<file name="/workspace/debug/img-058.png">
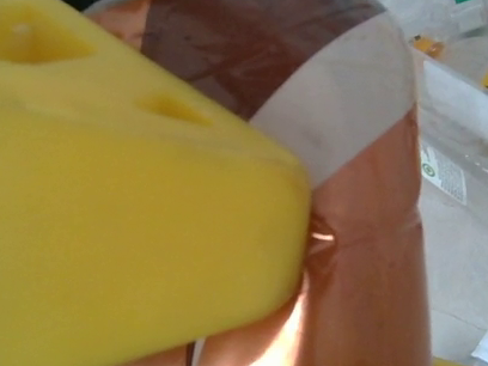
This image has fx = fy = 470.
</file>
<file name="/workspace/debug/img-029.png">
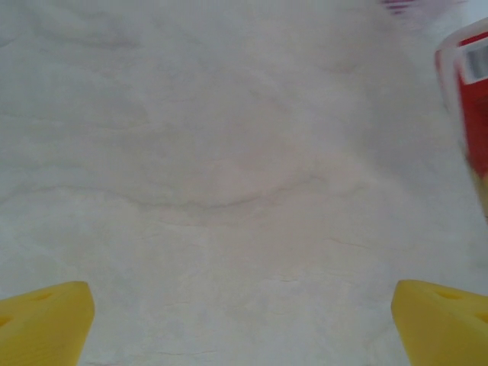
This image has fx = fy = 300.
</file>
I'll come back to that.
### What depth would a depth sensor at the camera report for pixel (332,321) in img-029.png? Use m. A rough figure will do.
0.27 meters.

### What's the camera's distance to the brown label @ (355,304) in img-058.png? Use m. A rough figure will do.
0.05 meters.

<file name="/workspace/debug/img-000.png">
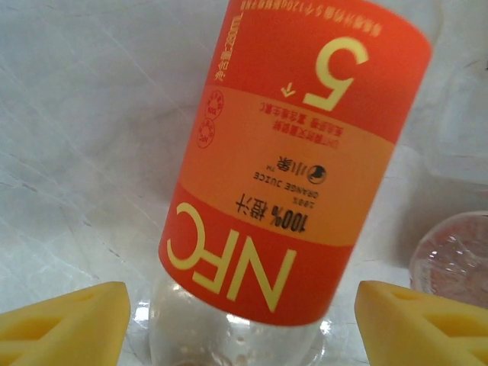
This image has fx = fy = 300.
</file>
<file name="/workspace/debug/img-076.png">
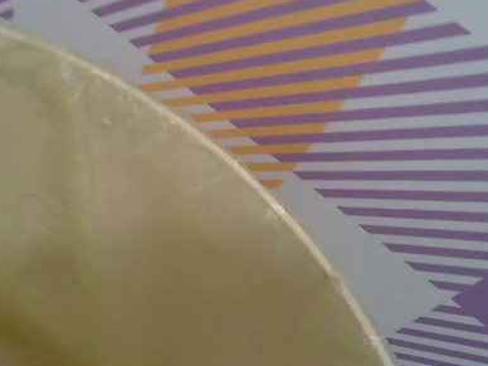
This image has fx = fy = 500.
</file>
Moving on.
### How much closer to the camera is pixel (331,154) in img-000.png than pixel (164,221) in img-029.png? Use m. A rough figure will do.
0.15 meters.

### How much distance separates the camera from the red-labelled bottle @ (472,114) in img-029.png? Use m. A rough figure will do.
0.16 meters.

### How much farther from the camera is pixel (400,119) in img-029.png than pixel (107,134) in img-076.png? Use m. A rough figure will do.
0.22 meters.

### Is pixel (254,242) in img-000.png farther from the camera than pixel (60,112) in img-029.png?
Nope.

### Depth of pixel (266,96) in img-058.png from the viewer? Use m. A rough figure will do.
0.05 meters.

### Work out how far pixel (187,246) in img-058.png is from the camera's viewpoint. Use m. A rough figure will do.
0.04 meters.

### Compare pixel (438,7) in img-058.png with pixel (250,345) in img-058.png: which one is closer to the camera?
Pixel (250,345) in img-058.png.

